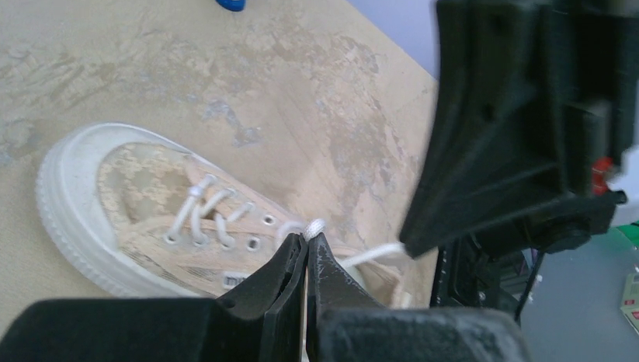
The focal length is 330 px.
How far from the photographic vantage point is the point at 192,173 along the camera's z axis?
0.712ft

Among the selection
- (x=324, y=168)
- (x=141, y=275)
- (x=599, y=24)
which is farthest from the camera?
(x=324, y=168)

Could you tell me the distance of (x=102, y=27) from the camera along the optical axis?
29.2cm

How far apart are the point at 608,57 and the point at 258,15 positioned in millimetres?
376

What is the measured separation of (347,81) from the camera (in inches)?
17.26

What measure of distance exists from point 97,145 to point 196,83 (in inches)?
5.49

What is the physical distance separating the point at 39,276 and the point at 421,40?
1.857ft

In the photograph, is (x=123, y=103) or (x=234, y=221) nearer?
(x=234, y=221)

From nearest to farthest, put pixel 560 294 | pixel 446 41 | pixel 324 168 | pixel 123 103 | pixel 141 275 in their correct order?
pixel 446 41, pixel 141 275, pixel 123 103, pixel 324 168, pixel 560 294

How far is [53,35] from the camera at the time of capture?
26.6 cm

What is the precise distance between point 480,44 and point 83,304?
140mm

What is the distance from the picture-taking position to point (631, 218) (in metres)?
0.285

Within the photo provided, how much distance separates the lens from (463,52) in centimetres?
13.5

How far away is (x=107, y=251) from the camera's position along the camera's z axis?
181mm

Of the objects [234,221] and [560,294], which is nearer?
[234,221]

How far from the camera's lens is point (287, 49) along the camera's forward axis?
1.335 ft

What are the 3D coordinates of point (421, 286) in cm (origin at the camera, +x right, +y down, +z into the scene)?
(10.6, 10.9, 34.3)

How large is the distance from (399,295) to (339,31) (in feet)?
1.306

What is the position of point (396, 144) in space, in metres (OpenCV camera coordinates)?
(0.100, -0.047, 0.431)

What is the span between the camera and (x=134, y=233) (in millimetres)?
187

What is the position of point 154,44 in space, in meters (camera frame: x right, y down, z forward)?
(-0.153, -0.126, 0.311)

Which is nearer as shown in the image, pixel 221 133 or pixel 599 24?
pixel 599 24

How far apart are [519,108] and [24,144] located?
0.960 feet
